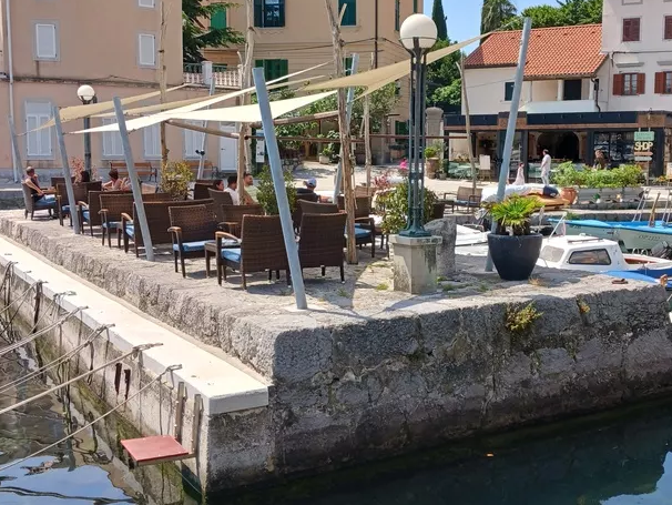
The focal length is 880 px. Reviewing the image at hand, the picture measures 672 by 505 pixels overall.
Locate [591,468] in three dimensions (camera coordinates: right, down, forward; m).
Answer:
(2.45, 2.08, 8.28)

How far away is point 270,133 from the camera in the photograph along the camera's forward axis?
8116 millimetres

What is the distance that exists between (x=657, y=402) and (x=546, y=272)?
6.49 ft

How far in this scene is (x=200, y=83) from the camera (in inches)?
1358

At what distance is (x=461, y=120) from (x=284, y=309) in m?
28.6

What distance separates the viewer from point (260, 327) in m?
7.59

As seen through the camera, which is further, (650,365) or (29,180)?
(29,180)

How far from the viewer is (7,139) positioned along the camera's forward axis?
1283 inches

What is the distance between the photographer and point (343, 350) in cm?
765

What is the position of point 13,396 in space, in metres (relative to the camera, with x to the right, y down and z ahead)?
(-3.75, 1.69, 10.70)

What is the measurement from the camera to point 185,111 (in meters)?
10.7

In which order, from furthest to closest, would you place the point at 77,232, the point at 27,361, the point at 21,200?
the point at 21,200 > the point at 77,232 > the point at 27,361

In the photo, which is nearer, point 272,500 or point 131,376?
point 272,500

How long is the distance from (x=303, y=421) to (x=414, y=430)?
3.96 ft

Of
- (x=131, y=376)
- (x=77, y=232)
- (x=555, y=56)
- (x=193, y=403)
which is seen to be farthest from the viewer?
(x=555, y=56)

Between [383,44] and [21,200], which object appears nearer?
[21,200]

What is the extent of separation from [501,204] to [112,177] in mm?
10807

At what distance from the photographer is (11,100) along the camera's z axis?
3227 centimetres

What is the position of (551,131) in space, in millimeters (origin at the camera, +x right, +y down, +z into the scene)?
(9297, -5220, 37210)

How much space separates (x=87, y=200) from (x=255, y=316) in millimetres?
9465

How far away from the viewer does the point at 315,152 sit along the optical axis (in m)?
43.4

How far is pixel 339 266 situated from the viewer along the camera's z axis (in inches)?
380

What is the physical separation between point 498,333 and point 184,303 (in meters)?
3.23
